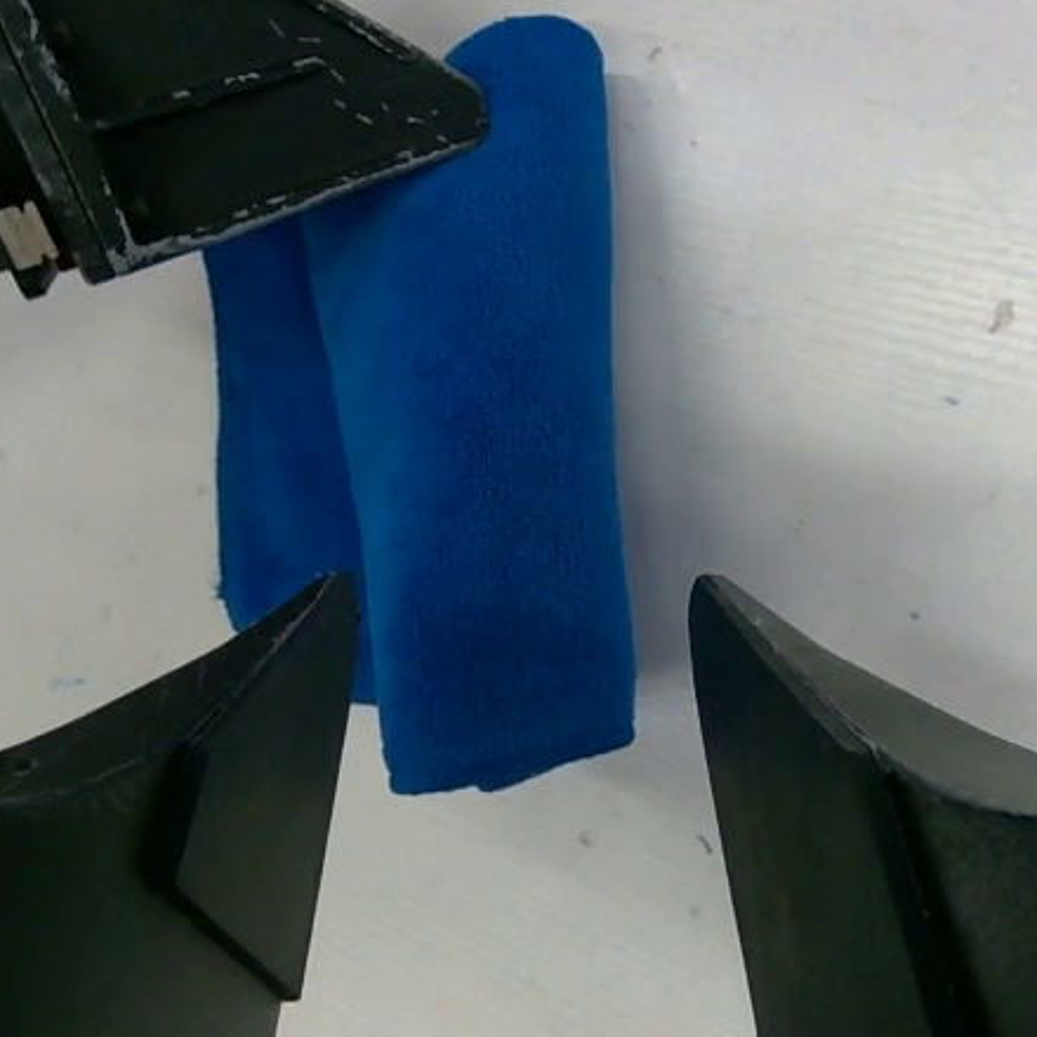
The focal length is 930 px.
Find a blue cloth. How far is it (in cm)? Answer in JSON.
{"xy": [420, 413], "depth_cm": 18.7}
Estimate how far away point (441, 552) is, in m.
0.18
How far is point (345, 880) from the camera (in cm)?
27.1
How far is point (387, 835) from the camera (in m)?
0.27
